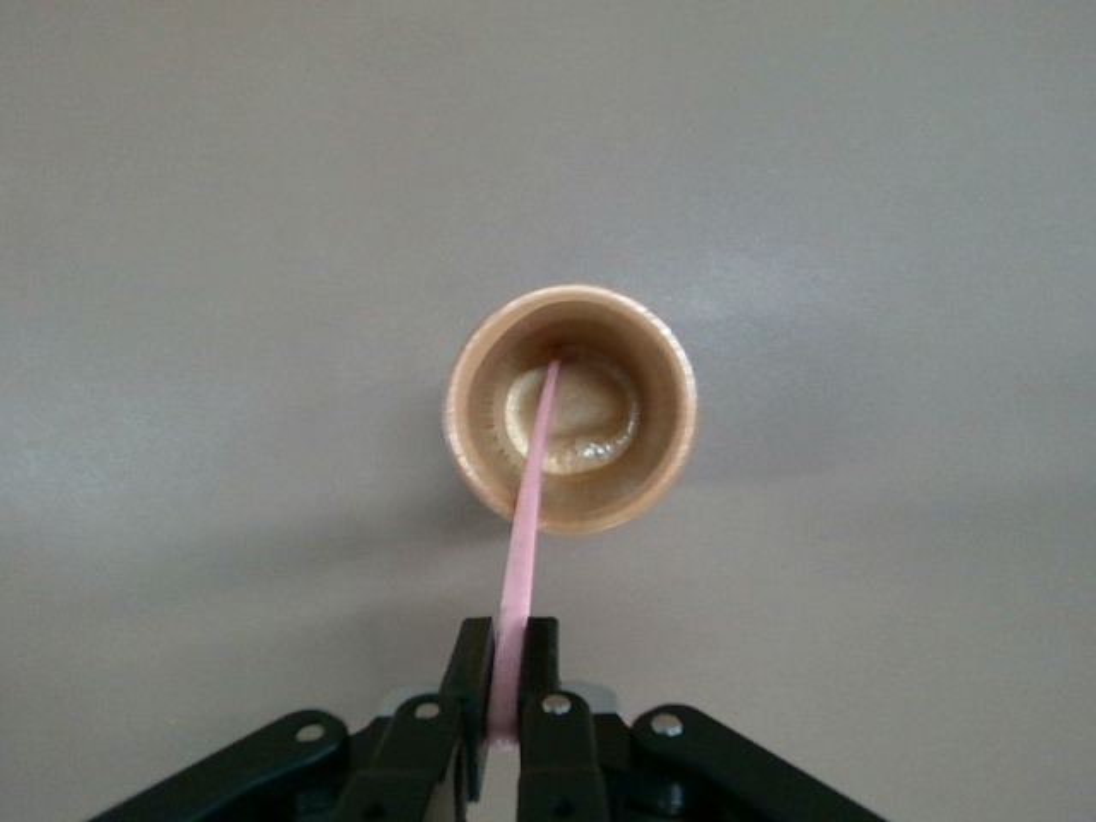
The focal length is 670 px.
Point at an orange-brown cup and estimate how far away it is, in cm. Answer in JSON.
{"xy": [622, 428], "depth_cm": 31.0}
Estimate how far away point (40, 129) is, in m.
0.343
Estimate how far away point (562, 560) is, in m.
0.338
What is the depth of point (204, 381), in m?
0.342
